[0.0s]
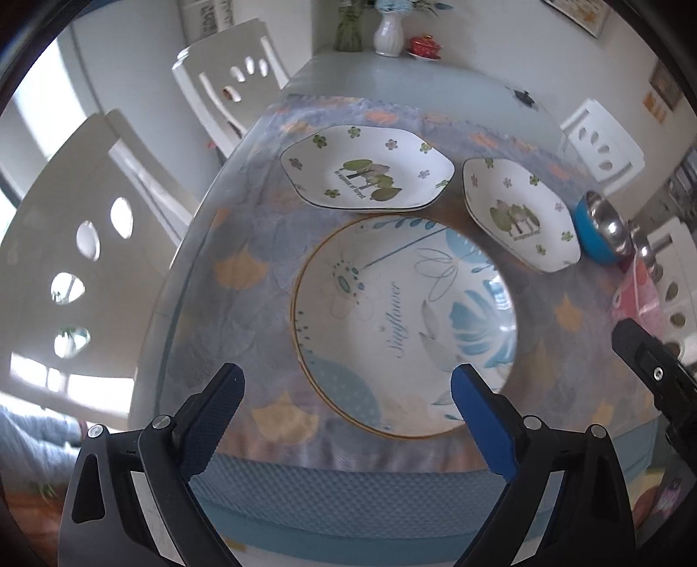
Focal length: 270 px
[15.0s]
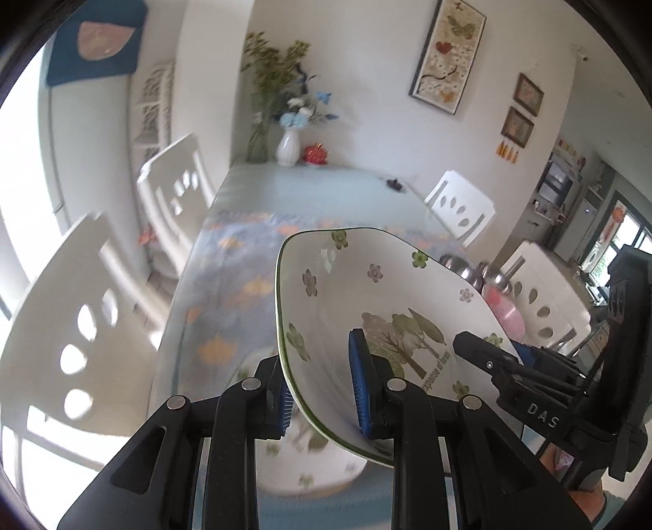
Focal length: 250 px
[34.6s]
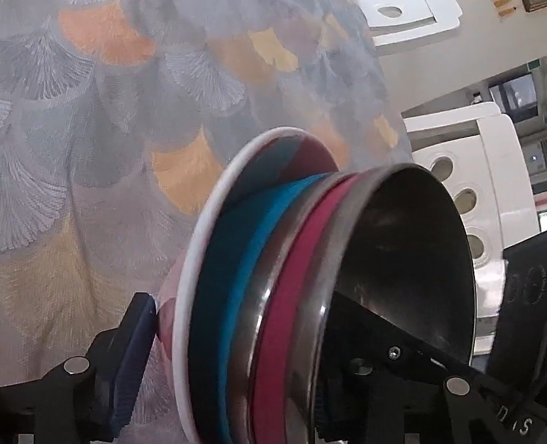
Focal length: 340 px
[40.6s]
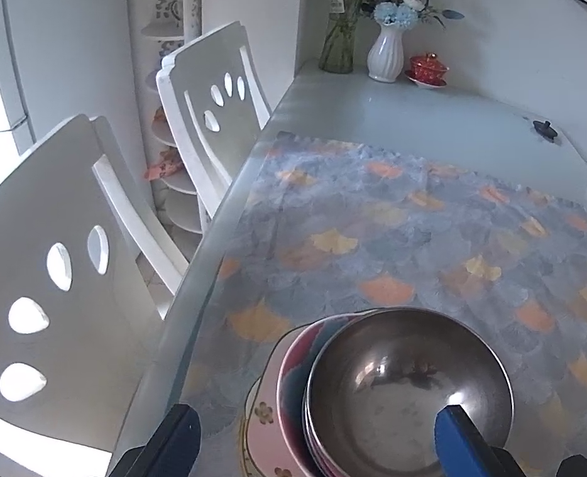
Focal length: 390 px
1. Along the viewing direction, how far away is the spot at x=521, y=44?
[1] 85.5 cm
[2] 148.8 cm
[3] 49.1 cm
[1]
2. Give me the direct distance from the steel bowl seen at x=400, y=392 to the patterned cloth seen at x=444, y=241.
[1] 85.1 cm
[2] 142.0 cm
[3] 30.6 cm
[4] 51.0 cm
[3]
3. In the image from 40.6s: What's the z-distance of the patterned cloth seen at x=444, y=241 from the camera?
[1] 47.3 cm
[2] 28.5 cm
[1]
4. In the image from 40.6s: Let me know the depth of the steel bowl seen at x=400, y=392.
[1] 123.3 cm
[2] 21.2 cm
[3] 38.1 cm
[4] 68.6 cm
[2]
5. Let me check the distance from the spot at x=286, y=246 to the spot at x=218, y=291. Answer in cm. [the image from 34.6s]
2.1 cm.
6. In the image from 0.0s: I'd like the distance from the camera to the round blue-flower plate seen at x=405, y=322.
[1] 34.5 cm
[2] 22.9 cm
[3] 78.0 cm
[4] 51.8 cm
[2]
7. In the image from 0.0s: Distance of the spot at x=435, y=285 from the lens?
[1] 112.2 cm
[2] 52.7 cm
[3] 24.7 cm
[3]
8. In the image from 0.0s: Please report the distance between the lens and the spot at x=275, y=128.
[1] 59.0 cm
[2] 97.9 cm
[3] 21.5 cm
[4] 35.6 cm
[4]
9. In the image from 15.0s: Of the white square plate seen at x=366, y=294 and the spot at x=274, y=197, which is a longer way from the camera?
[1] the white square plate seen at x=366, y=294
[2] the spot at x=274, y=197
[2]
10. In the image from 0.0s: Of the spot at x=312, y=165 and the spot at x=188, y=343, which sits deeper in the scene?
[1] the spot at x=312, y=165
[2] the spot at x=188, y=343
[1]
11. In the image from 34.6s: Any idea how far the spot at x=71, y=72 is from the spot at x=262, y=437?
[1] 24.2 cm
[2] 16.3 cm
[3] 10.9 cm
[2]
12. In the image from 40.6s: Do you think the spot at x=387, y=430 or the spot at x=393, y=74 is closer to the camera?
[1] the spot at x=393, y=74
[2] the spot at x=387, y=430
[2]
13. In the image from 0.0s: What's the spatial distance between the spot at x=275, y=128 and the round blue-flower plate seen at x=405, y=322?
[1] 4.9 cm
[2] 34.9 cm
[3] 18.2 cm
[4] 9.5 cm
[2]
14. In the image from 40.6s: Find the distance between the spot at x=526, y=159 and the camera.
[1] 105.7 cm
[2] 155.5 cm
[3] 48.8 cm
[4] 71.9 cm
[4]
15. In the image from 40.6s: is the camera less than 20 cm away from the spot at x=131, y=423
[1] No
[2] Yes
[1]
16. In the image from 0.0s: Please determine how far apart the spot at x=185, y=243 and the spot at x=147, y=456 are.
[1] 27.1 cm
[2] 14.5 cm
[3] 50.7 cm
[1]
